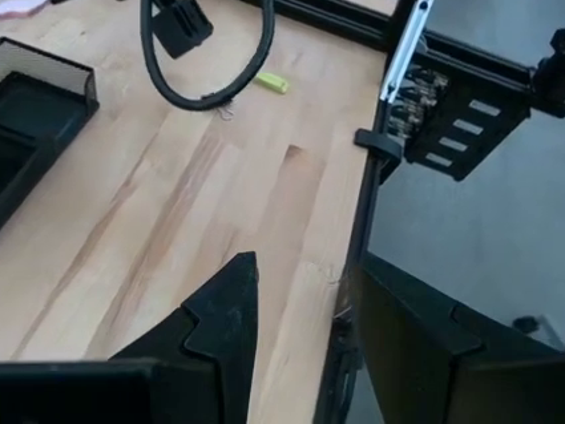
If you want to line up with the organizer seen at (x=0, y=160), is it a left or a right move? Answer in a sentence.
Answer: In this image, the organizer seen at (x=0, y=160) sits on the gripper's left.
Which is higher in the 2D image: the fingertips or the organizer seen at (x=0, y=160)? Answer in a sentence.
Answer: The organizer seen at (x=0, y=160) is higher in the 2D image.
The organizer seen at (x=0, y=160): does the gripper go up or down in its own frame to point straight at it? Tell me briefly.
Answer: Move the gripper down.
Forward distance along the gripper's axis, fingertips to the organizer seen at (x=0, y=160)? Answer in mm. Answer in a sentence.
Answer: The approach-axis offset between the TCP and the organizer seen at (x=0, y=160) is 294 mm.
